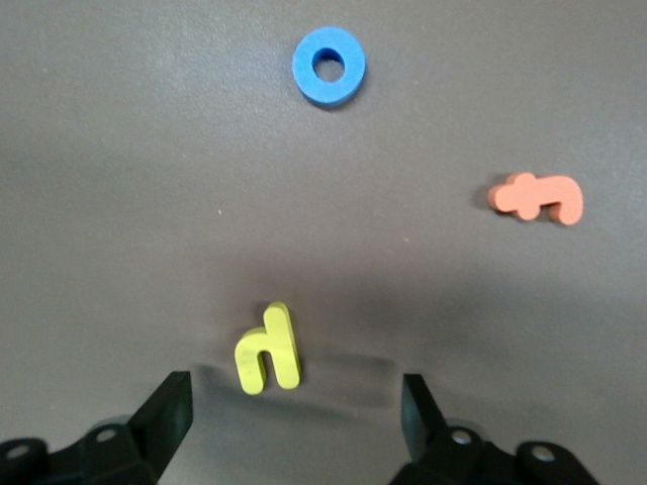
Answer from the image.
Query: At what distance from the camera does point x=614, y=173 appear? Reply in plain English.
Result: The range from the camera to point x=614, y=173 is 0.143 m.
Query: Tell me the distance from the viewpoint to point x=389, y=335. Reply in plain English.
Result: From the viewpoint of this photo, point x=389, y=335 is 0.155 m away.
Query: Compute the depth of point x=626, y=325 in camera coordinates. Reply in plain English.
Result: Relative to the camera, point x=626, y=325 sits at a depth of 0.151 m.
